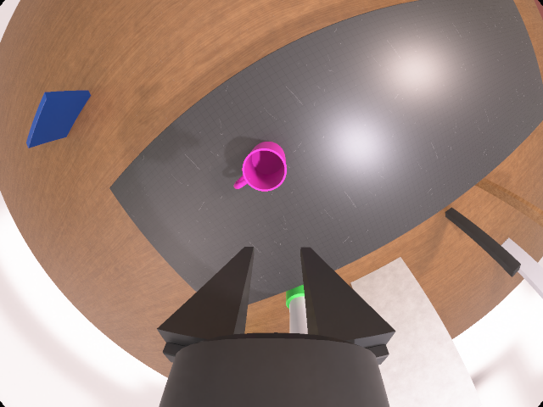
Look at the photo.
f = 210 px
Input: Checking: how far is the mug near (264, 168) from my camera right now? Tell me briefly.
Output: 41.9 cm, roughly.
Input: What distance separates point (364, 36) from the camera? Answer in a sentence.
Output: I'd estimate 29.7 cm.
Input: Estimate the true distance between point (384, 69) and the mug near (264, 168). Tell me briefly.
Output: Around 33.6 cm.
